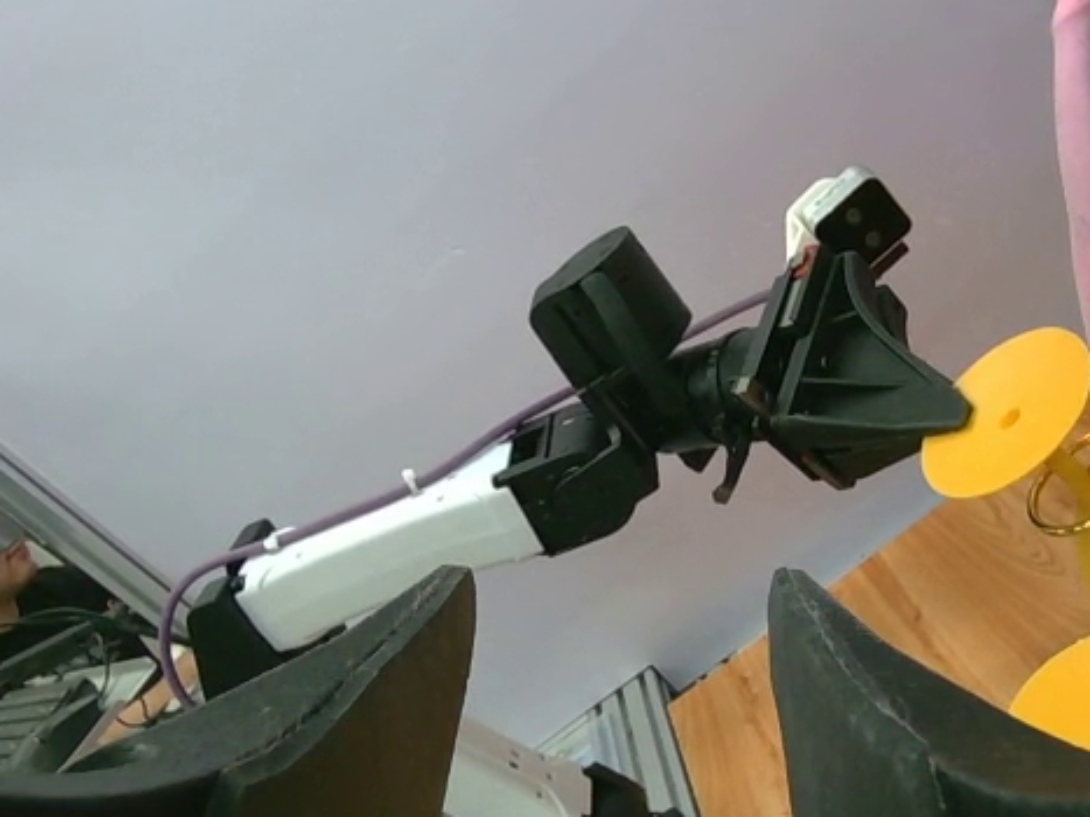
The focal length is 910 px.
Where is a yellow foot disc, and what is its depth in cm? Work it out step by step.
Location: (1025, 388)
Edges: (933, 487), (1082, 339)
Apparent size = sqrt((1082 - 933)^2 + (487 - 339)^2) = 210 px
Actual size ≈ 7.5 cm
Depth = focal length * actual size / apparent size = 910 * 7.5 / 210 = 32.5 cm
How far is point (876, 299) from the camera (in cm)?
43.2
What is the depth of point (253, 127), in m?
0.729
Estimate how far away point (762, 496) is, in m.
0.946
